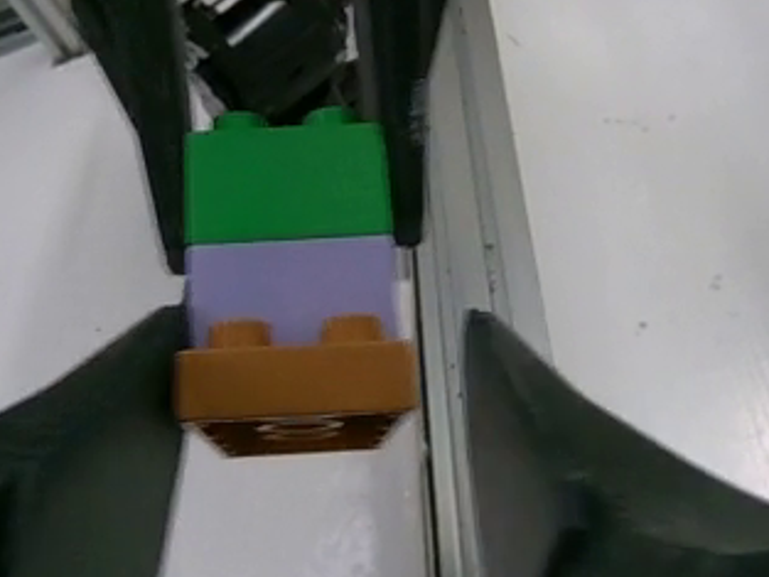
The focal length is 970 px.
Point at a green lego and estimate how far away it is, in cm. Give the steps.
Location: (261, 182)
Edge pixels: (187, 181), (383, 170)
Apparent span = sqrt((383 - 187)**2 + (181 - 170)**2) = 196 px
True span ~ 3.1 cm
Depth = focal length * true span / apparent span = 970 * 3.1 / 196 = 15.3 cm
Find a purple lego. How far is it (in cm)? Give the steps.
Location: (288, 286)
Edge pixels: (187, 298), (393, 286)
Apparent span = sqrt((393 - 187)**2 + (298 - 286)**2) = 206 px
True span ~ 3.1 cm
Depth = focal length * true span / apparent span = 970 * 3.1 / 206 = 14.6 cm
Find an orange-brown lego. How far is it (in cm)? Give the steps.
Location: (332, 396)
Edge pixels: (175, 391), (415, 380)
Apparent span = sqrt((415 - 175)**2 + (391 - 380)**2) = 240 px
True span ~ 3.2 cm
Depth = focal length * true span / apparent span = 970 * 3.2 / 240 = 12.9 cm
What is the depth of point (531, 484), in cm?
8.6
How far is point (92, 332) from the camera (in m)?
0.60
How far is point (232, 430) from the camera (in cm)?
13.4
